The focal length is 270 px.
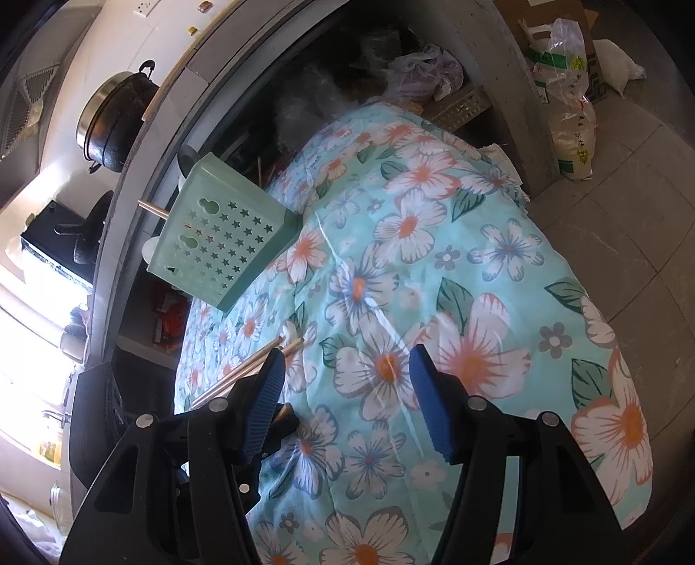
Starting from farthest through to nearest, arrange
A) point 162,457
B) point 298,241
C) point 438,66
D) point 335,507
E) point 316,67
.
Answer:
point 316,67 → point 438,66 → point 298,241 → point 335,507 → point 162,457

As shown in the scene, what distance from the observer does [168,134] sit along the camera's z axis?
0.317 metres

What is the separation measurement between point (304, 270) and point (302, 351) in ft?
0.277

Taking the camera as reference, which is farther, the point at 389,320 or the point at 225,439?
the point at 389,320

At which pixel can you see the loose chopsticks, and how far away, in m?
(248, 365), 0.250 m

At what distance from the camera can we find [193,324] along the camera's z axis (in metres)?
0.471

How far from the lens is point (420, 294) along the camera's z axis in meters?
0.164

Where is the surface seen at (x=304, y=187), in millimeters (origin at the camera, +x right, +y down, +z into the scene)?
(-54, -137, 346)

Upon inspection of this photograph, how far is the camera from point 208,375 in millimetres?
334

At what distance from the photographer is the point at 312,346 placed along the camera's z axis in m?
0.202

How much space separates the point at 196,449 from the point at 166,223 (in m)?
0.293

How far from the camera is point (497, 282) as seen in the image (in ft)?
0.437

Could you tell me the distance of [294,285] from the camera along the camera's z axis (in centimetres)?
25.9

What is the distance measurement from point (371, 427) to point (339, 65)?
78.9 centimetres

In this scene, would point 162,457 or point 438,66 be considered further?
point 438,66

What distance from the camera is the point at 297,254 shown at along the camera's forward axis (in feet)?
0.880

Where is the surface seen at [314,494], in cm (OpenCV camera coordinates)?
(-2.0, 13.6, 13.6)

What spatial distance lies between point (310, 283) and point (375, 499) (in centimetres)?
18.3
